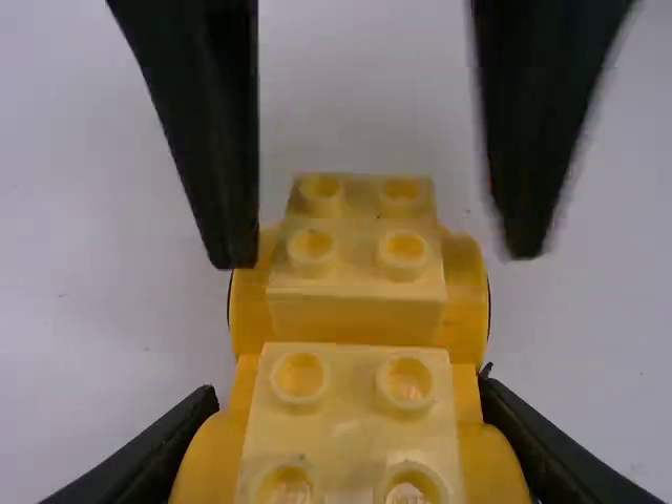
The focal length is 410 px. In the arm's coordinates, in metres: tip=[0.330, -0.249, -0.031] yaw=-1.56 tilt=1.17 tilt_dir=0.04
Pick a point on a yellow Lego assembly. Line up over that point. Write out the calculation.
Yellow Lego assembly: at (357, 316)
Where the gripper would land: (347, 404)
Offset right in the image ~ 0.005 m
Offset up in the image ~ 0.004 m
Image right, in the arm's axes = (cos(yaw), sin(yaw)) = (cos(-1.56), sin(-1.56)) = (0.011, -1.000)
Image up, in the arm's axes = (-sin(yaw), cos(yaw)) = (1.000, 0.011)
Move = offset right * image right + offset up * image up = 0.005 * (0.011, -1.000) + 0.004 * (1.000, 0.011) = (0.004, -0.005) m
Target = tip + move = (0.330, -0.249) + (0.004, -0.005) = (0.334, -0.254) m
Length of the move = sqrt(0.004**2 + (-0.005)**2) = 0.006 m
Lined up before moving (within 0.02 m)? 0.006 < 0.02, so yes
